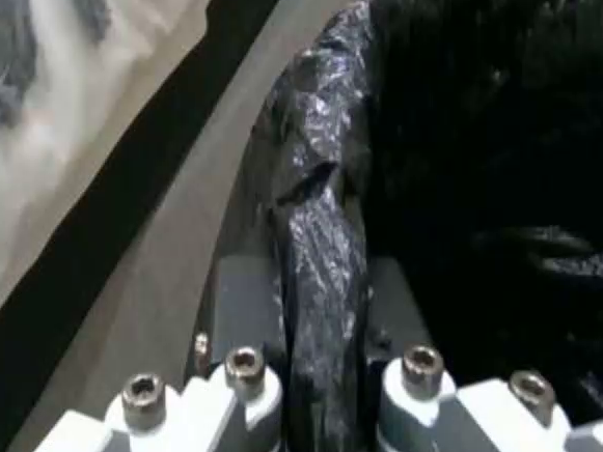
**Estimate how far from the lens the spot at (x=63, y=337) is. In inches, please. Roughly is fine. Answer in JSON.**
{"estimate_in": 14}

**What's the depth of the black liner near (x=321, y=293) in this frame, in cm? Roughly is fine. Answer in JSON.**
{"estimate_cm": 10}

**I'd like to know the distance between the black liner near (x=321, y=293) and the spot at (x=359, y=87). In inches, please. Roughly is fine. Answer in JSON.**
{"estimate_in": 2}

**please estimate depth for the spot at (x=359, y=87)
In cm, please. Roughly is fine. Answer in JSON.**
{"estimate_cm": 13}

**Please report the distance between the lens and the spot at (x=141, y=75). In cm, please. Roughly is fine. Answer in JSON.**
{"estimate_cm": 40}

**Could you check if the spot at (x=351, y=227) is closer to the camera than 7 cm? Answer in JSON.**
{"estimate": false}

